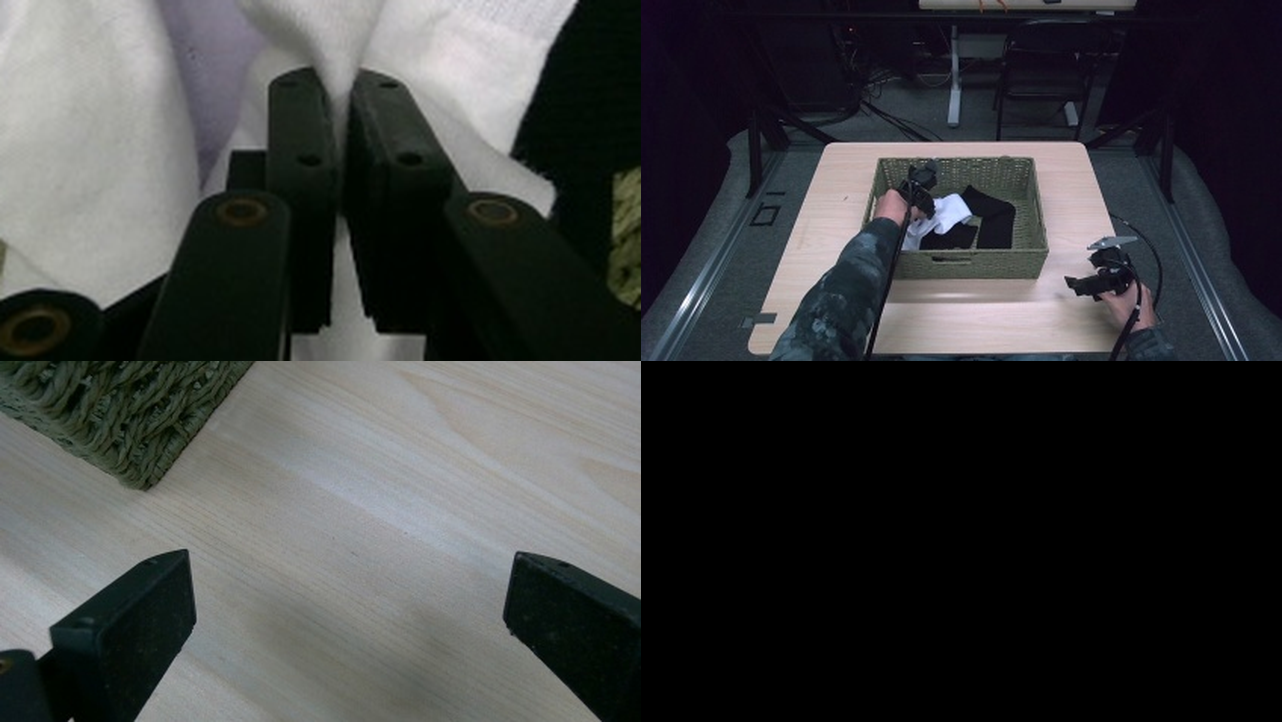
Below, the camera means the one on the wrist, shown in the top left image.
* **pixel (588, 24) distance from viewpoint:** 150 millimeters
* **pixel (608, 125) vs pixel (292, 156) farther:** pixel (608, 125)
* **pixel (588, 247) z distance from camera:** 155 millimeters
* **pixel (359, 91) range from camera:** 111 millimeters
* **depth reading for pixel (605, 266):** 157 millimeters
